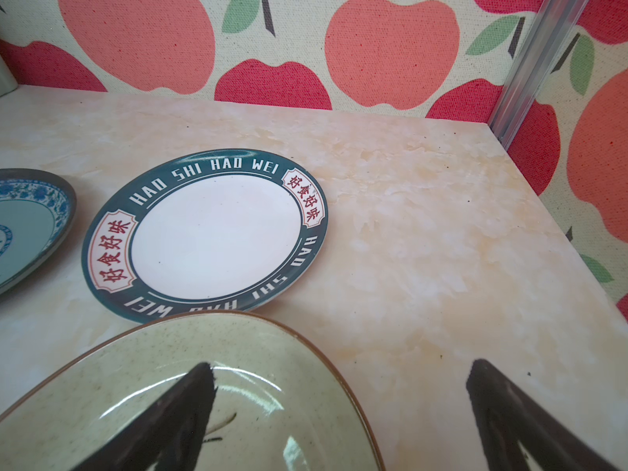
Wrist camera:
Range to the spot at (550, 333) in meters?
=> 0.174 m
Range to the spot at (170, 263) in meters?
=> 0.215 m
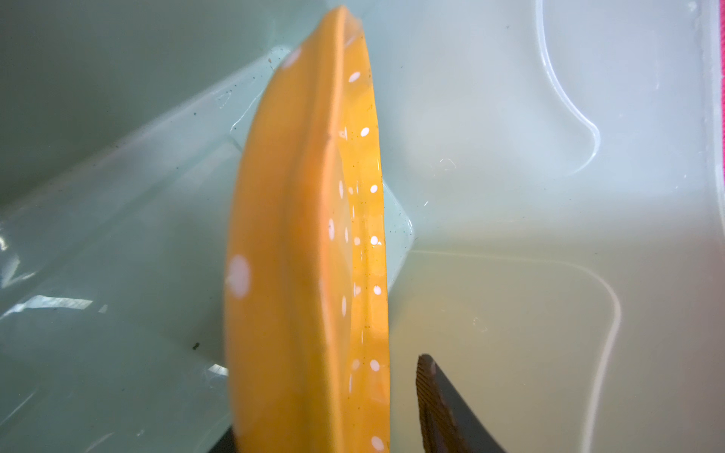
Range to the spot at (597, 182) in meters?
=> 0.153 m
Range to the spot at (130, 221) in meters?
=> 0.128 m
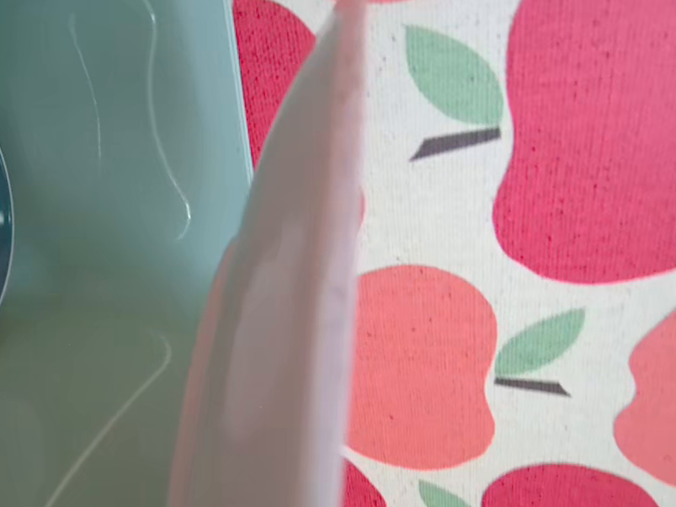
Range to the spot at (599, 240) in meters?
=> 0.373 m
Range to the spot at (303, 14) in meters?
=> 0.312 m
